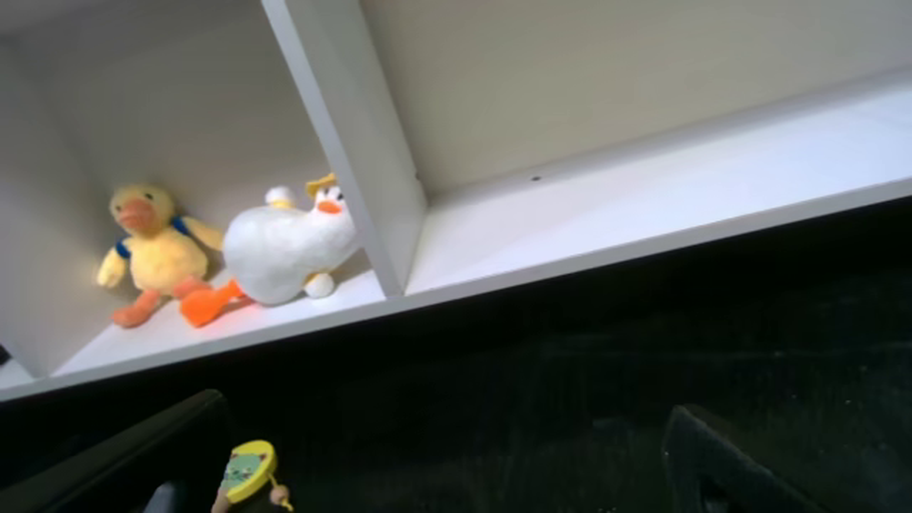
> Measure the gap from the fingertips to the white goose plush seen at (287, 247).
27.1cm in a straight line.
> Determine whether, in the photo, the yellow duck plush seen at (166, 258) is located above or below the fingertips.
In the photo, the yellow duck plush seen at (166, 258) is above the fingertips.
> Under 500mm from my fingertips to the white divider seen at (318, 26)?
Yes.
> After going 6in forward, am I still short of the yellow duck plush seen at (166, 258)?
Yes.
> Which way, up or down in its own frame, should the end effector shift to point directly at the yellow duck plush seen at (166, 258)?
It's down.
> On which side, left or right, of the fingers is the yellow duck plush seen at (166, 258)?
Going by the photo, left.
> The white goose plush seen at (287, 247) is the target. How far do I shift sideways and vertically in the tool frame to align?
Move 12.5cm left and 7.8cm down.
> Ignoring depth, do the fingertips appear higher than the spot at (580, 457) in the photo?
Yes.
